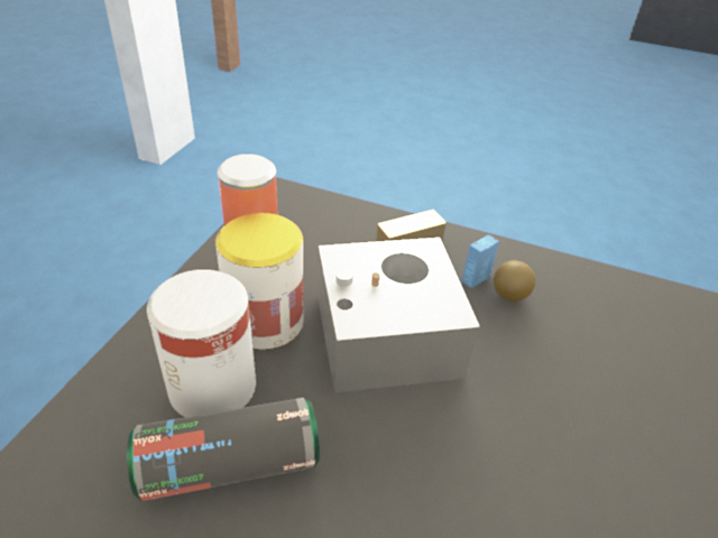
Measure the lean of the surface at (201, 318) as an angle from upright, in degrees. 90
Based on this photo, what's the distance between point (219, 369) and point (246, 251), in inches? 4
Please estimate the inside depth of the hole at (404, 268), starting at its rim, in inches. 1
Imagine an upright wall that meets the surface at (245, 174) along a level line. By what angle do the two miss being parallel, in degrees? 89
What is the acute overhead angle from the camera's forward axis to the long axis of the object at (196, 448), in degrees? 73
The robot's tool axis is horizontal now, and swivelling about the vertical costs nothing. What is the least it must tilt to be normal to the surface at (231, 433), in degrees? 77
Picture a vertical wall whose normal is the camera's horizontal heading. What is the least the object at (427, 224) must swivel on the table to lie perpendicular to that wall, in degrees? 61
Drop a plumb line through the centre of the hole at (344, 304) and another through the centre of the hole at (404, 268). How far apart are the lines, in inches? 3
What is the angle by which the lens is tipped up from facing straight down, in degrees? 49
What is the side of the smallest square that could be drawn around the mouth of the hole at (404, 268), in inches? 2
